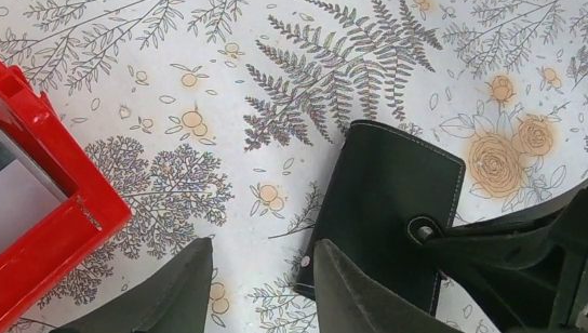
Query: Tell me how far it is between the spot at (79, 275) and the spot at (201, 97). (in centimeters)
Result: roughly 11.6 centimeters
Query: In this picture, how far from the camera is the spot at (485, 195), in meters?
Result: roughly 0.300 meters
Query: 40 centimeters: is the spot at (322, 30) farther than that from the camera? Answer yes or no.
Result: no
